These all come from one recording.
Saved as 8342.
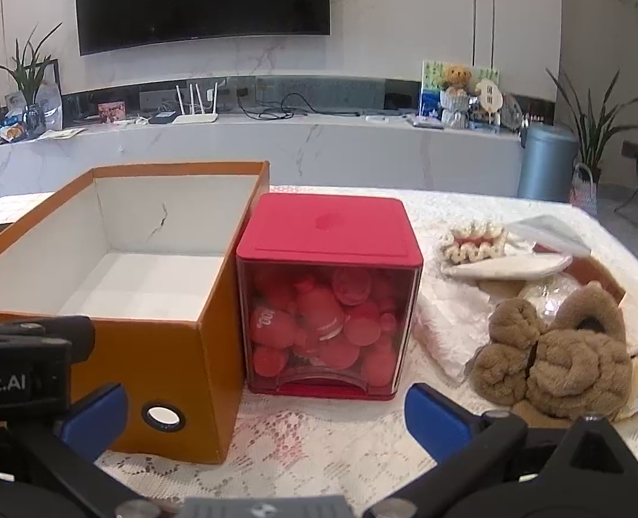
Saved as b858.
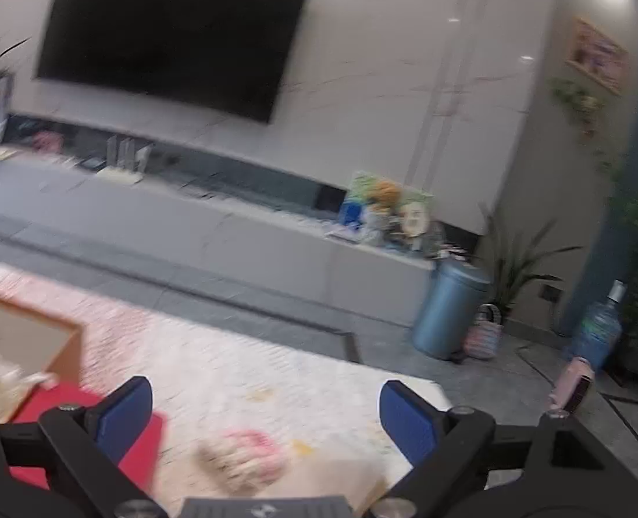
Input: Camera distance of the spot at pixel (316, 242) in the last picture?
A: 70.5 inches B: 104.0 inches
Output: A: 70.5 inches
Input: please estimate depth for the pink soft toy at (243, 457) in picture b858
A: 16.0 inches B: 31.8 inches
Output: A: 16.0 inches
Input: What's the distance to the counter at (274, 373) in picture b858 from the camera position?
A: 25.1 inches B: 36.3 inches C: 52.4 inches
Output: A: 25.1 inches
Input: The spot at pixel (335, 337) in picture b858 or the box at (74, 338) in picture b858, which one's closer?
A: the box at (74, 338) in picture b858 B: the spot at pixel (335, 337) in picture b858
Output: A: the box at (74, 338) in picture b858
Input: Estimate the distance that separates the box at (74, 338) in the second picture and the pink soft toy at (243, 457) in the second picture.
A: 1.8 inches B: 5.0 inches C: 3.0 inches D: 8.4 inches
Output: D: 8.4 inches
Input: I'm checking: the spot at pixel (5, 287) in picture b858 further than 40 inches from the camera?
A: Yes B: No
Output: B: No
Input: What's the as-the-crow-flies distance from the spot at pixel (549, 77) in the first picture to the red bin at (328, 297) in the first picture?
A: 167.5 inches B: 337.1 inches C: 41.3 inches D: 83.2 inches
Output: D: 83.2 inches
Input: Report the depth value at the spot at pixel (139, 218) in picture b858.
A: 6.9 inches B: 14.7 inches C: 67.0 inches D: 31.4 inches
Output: C: 67.0 inches
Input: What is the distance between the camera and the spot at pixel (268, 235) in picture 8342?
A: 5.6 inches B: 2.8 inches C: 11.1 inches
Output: C: 11.1 inches
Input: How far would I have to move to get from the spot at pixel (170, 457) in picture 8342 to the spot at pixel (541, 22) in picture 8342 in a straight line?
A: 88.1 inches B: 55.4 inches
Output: A: 88.1 inches
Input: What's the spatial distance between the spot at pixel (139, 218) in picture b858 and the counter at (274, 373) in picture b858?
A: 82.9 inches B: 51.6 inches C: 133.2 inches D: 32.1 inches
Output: B: 51.6 inches
